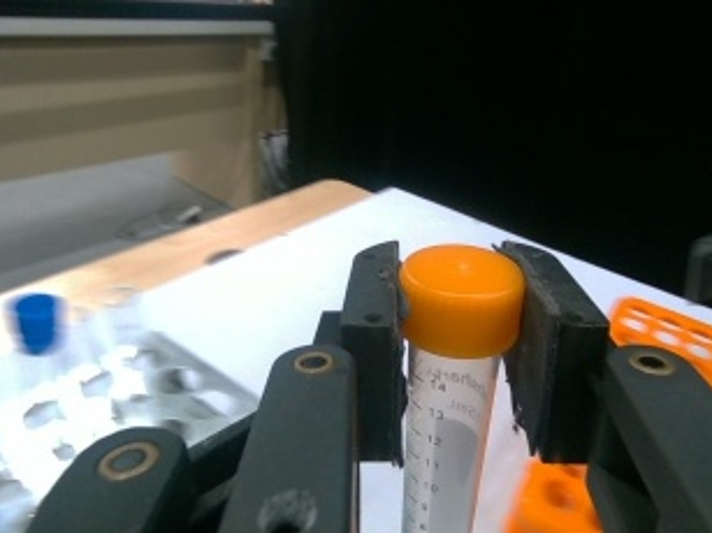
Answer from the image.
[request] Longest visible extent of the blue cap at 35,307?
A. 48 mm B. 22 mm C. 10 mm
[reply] B.
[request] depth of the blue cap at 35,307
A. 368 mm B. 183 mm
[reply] B.
